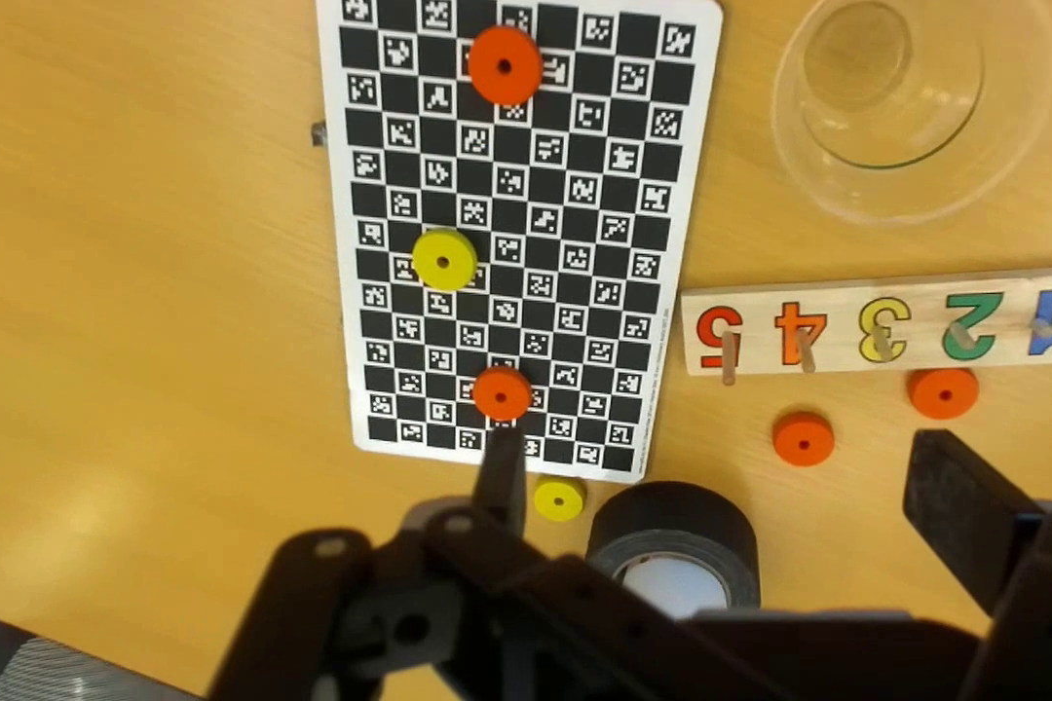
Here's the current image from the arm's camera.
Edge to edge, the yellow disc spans 1.5 inches.
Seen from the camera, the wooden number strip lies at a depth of 16.2 inches.
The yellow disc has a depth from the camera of 15.8 inches.
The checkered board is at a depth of 15.7 inches.
